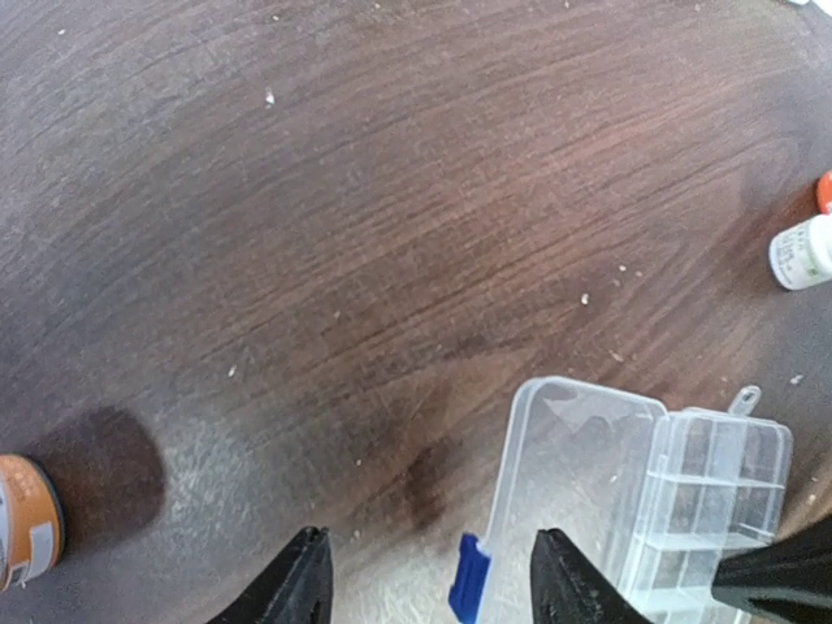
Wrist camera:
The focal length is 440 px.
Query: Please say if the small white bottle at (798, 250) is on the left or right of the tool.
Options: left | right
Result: right
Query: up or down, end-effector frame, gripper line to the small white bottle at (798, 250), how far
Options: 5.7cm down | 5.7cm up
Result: 5.7cm up
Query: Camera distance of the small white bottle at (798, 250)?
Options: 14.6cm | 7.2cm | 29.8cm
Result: 14.6cm
